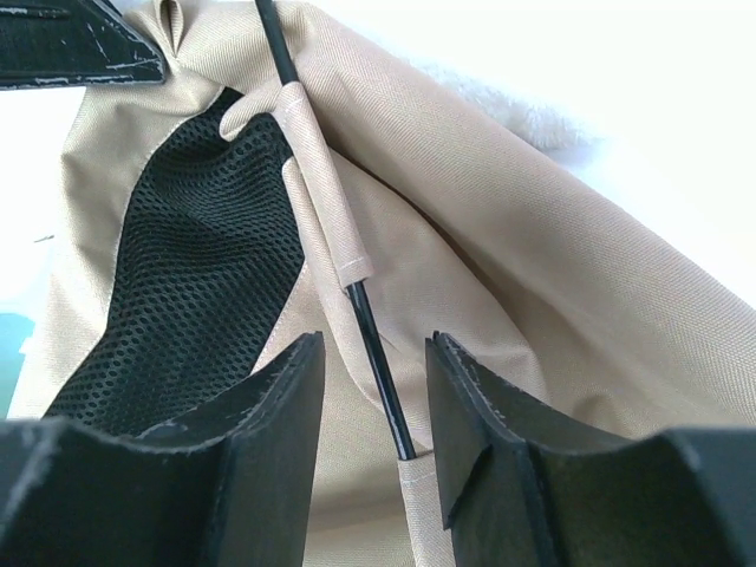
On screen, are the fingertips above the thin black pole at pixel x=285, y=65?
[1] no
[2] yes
1
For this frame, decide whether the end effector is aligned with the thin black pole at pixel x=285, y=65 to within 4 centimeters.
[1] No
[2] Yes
1
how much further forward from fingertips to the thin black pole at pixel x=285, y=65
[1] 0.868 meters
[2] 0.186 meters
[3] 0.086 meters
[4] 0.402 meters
3
